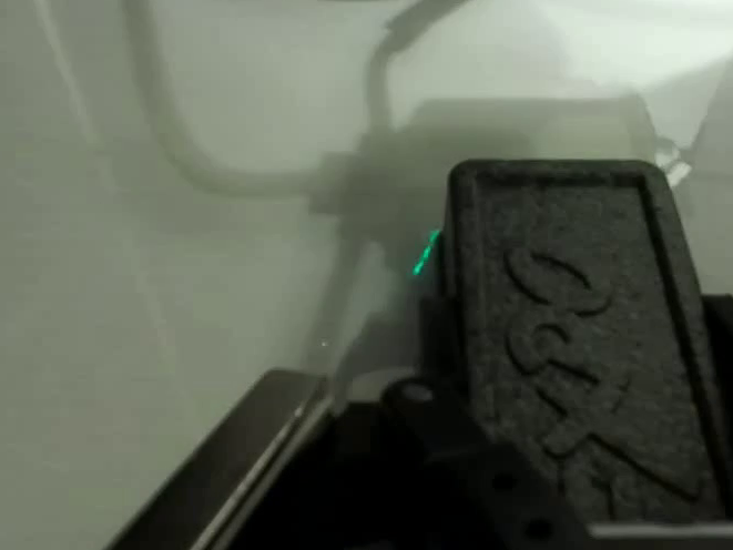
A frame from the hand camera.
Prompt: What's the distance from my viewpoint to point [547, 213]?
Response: 16.7 centimetres.

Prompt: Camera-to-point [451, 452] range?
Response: 10.1 centimetres.

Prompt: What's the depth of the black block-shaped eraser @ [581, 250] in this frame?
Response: 16.1 centimetres.

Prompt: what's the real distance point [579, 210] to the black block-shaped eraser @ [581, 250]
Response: 1.1 centimetres.

